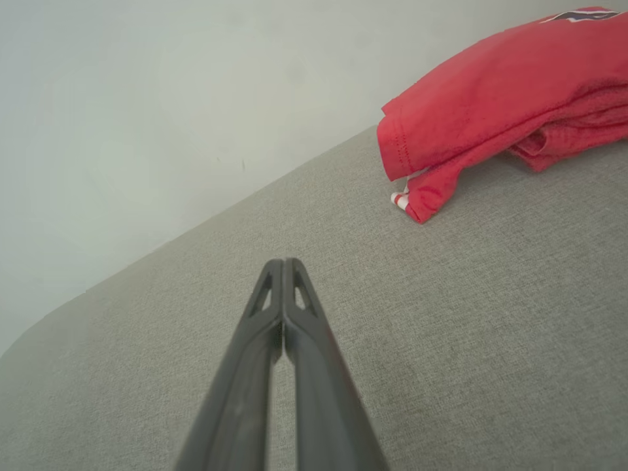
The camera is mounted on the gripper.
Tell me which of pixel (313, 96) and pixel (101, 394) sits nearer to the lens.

Pixel (101, 394) is in front.

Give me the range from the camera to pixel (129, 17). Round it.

The camera is 19 in from pixel (129, 17).

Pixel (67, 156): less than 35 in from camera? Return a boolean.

True

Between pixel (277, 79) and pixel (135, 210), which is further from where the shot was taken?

I think pixel (135, 210).

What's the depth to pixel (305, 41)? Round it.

21 in, roughly.

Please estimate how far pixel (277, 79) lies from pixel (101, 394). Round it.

The distance is about 20 in.

